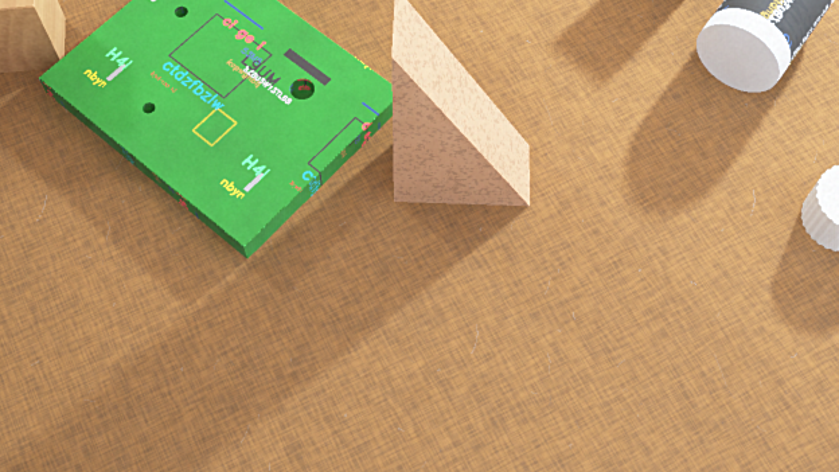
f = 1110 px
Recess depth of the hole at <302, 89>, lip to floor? 1.3 centimeters.
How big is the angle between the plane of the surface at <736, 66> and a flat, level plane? 90°.
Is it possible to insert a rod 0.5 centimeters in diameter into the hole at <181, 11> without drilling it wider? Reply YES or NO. YES.
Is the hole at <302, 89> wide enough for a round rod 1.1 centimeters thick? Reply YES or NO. YES.
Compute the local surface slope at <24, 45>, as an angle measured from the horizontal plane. 90°.
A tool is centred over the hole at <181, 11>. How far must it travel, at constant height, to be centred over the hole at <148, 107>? 7.9 centimeters.
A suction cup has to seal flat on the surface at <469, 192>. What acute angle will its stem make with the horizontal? 0°.
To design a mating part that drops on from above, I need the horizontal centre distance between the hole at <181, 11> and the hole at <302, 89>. 10.6 centimeters.
